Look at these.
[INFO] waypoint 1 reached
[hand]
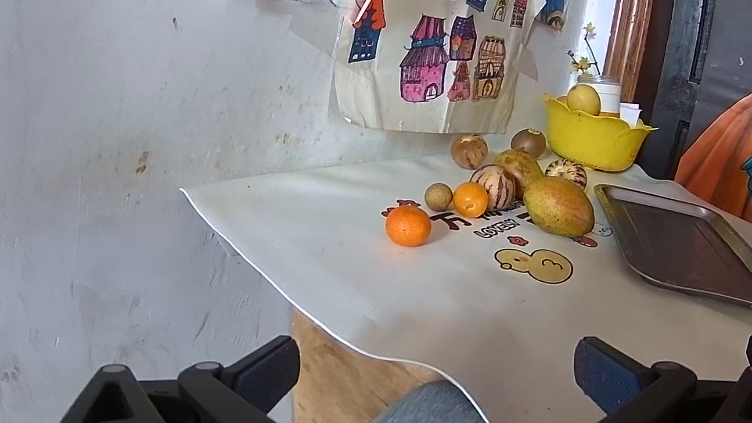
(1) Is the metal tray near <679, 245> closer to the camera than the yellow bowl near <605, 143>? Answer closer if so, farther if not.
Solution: closer
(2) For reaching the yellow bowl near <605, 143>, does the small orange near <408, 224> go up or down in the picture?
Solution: up
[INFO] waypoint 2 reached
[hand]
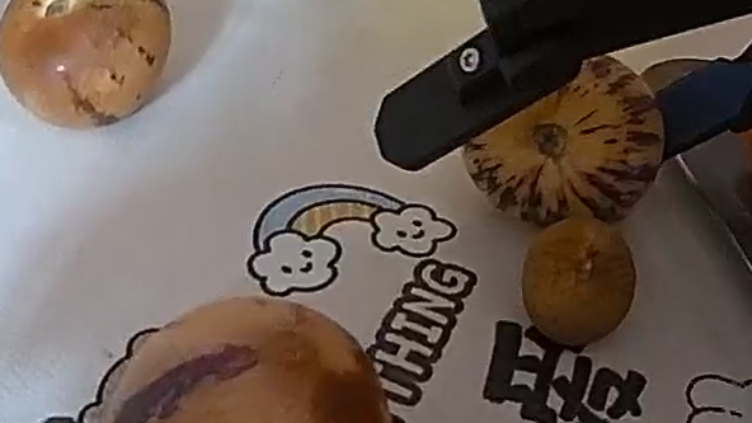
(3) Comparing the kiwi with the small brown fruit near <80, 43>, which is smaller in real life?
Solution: the kiwi
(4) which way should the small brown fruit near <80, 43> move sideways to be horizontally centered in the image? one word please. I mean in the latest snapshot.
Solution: right
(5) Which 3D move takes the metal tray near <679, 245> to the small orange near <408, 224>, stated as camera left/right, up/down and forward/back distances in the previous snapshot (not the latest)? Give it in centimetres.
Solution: left 30.1 cm, up 1.9 cm, back 12.9 cm
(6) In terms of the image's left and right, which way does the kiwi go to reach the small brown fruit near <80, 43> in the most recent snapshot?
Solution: left
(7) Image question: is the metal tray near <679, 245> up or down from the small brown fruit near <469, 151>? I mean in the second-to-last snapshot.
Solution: down
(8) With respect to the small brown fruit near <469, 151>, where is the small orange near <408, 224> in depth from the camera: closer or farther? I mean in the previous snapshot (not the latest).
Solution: closer
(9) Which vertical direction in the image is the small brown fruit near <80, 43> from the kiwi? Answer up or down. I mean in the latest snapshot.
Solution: up
